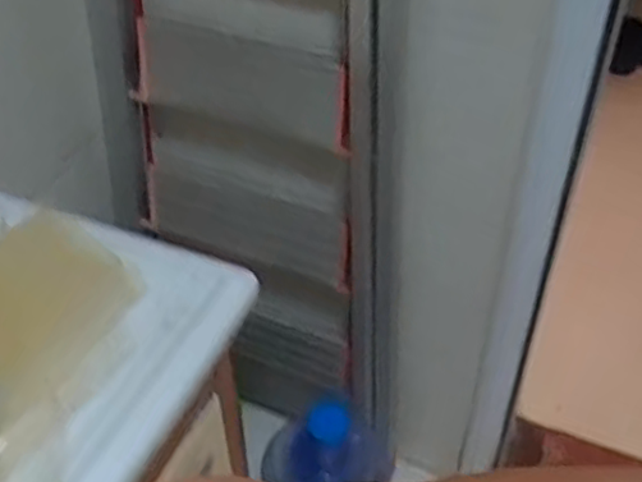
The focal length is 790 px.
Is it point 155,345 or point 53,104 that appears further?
point 53,104

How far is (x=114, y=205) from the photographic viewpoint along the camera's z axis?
1173 millimetres

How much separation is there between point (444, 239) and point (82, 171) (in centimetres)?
53.8

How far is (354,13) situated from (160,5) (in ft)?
0.833

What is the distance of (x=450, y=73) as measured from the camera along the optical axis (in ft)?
3.155

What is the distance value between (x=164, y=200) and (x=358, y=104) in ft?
1.199

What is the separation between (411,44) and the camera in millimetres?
924

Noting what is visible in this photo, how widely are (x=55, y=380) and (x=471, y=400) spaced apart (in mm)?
820

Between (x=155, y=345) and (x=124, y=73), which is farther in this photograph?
(x=124, y=73)

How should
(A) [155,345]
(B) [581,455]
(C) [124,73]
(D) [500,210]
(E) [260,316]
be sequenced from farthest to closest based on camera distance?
(B) [581,455] → (E) [260,316] → (D) [500,210] → (C) [124,73] → (A) [155,345]

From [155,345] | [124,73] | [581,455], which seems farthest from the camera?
[581,455]

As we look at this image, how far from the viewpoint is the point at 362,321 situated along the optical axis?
1230 millimetres

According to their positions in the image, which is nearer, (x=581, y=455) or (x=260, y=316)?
(x=260, y=316)

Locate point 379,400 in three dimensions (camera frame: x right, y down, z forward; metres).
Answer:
(0.096, 0.265, 1.325)

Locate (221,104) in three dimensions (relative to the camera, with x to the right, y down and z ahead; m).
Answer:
(-0.131, -0.181, 1.042)

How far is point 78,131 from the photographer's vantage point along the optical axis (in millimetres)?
1095

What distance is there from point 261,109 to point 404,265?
0.334 m

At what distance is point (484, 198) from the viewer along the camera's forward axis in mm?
1139

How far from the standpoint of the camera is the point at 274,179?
1100 millimetres

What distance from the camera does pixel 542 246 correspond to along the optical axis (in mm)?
1231

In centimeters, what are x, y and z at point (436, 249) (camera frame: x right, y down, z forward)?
(17.2, 1.3, 119.1)

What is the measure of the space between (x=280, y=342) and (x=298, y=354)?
0.120 feet

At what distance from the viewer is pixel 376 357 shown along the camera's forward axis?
1285 mm
